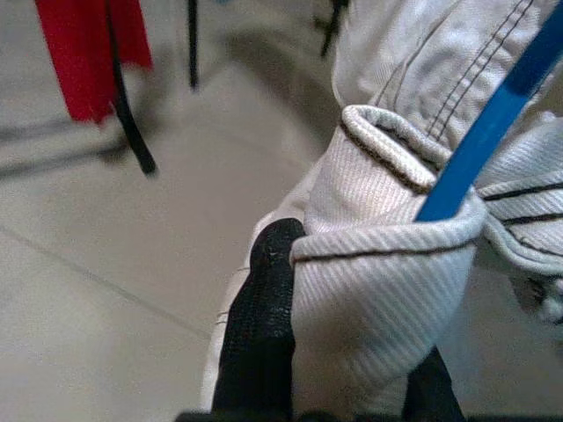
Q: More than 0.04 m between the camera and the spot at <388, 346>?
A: yes
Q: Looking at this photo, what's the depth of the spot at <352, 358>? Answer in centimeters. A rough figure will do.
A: 7 cm or so.
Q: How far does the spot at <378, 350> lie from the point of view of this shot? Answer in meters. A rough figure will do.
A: Approximately 0.07 m.
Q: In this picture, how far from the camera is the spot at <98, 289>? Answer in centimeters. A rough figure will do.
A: I'd estimate 76 cm.
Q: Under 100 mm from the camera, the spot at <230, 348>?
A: yes
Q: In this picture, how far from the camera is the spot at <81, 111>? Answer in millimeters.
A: Its depth is about 799 mm.
